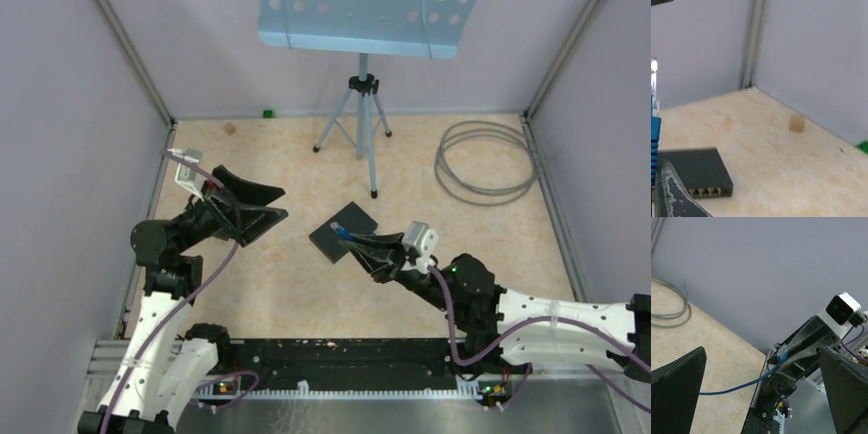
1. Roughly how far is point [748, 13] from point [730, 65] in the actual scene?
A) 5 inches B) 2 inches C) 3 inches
A) 5 inches
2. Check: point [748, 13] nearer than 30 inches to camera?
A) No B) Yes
A) No
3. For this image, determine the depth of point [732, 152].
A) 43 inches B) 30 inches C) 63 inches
B) 30 inches
